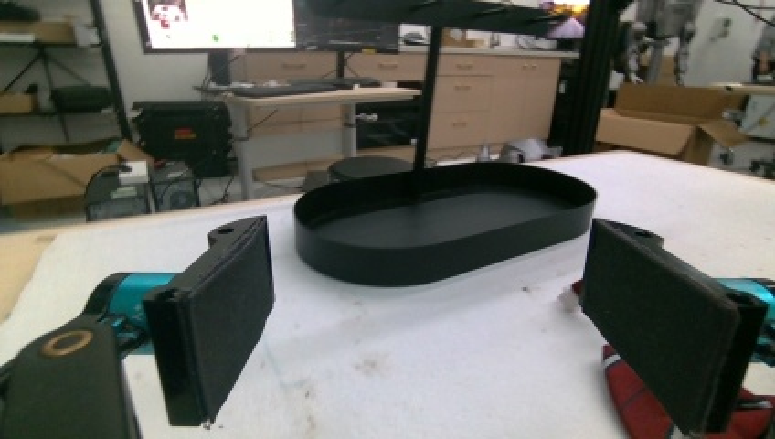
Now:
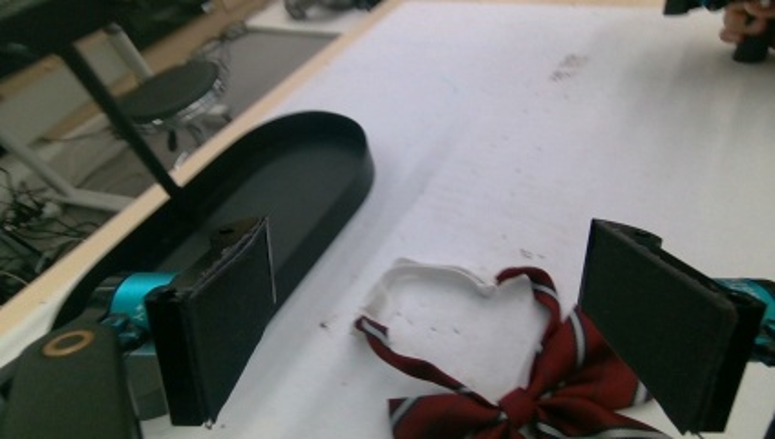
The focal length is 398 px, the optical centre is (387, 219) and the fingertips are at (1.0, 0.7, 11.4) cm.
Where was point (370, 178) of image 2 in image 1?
[585, 226]
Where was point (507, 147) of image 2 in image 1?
[744, 252]
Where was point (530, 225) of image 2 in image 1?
out of view
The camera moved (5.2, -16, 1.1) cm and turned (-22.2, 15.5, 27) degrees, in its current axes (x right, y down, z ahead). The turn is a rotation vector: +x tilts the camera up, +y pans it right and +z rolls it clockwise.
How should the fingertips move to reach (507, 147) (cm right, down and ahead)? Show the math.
In image 1: (744, 252)
Lens distortion: small
With the camera's turn undone = (744, 252) rotated by (22.2, -15.5, -27) degrees = (559, -28)
Parallax in y = -28 - 147 = -175 px
Pixels from centre = -28 - 219 = -247 px
Depth = (focal length × move down - pixels from centre × move ahead) / parallax = (398 × (-16) - (-247) × 1.1) / (-175) = (-6368 - (-271.7)) / (-175) = -6096.3 / (-175) = 34.8 cm
Right of the camera = (x - centre x) × depth / focal length = (507 - 387) × 34.8 / 398 = 10.5 cm
Down from the camera = (y - centre y) × depth / focal length = (147 - 219) × 34.8 / 398 = -6.3 cm
From the fingertips = (right, down, depth) - fingertips = (10.5, -6.3, 34.8) - (1.0, 0.7, 11.4) = (9.5, -7.0, 23.4) cm
Between the fingers? no
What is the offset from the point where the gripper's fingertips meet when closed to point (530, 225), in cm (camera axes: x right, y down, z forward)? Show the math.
In image 1: out of view, so can't triangulate
Estimated depth ≈ 28.6 cm
Right of the camera = (x - centre x) × depth / focal length = (530 - 387) × 28.6 / 398 = 10.3 cm
Down from the camera = (y - centre y) × depth / focal length = (225 - 219) × 28.6 / 398 = 0.4 cm
From the fingertips = (right, down, depth) - fingertips = (10.3, 0.4, 28.6) - (1.0, 0.7, 11.4) = (9.3, -0.3, 17.2) cm
Between the fingers? no
